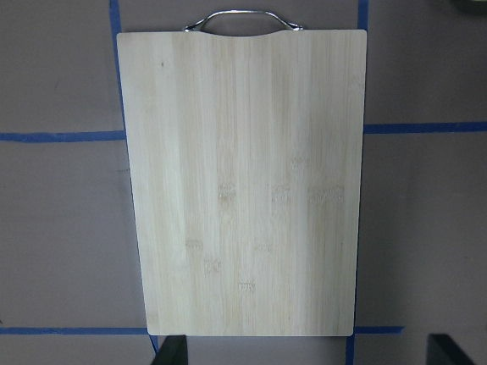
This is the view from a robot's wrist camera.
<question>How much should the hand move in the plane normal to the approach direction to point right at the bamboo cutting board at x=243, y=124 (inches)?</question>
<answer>Left 1.7 in; up 4.4 in.</answer>
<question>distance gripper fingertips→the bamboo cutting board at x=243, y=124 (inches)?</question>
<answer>Around 10.7 in.</answer>
